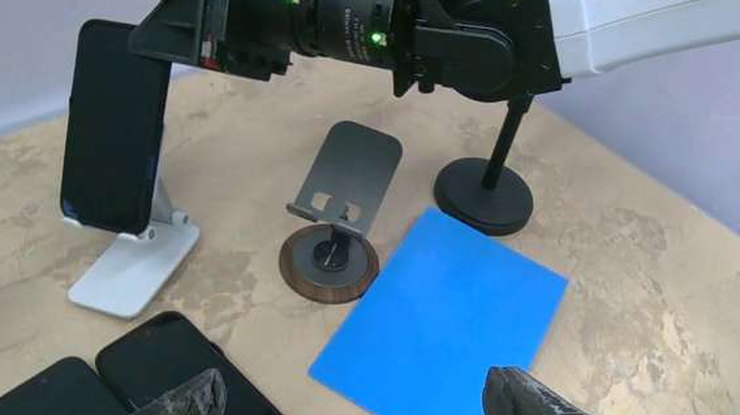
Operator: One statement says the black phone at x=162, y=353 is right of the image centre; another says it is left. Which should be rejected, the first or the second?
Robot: the first
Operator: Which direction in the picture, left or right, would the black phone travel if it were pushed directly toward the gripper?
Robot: right
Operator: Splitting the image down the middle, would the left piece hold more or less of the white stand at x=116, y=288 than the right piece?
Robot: more
